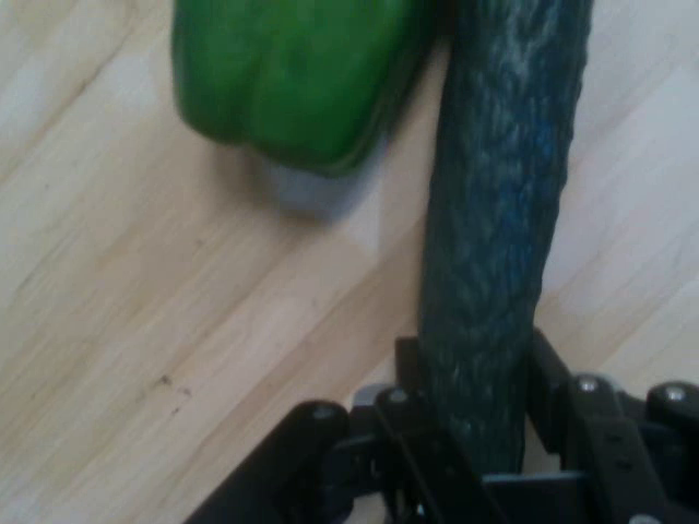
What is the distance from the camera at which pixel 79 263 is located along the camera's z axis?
222mm

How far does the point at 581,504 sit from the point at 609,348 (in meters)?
0.10

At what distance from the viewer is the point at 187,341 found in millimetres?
217

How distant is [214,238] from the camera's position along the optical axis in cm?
21.5

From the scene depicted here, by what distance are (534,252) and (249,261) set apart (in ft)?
0.31

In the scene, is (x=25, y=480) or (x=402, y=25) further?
(x=25, y=480)

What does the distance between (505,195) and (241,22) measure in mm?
72

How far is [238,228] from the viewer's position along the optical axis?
214 mm

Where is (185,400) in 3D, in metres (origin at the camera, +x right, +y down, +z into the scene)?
(-0.054, 0.045, 0.217)

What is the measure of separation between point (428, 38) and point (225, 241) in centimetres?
8.9

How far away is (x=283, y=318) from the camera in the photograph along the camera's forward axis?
0.696ft

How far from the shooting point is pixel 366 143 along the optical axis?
0.17 meters

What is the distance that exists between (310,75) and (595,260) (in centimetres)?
10.4

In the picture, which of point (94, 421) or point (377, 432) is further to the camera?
point (94, 421)

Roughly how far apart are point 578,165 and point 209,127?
0.11m

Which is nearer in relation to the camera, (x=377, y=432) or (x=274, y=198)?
(x=377, y=432)

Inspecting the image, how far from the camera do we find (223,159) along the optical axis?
0.704ft

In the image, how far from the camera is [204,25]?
0.15m

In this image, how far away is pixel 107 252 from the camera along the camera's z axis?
221 mm

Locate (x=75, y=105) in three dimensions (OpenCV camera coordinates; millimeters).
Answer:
(-91, -52, 222)

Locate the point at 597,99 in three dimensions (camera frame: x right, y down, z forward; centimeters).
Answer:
(7.4, -4.8, 19.8)
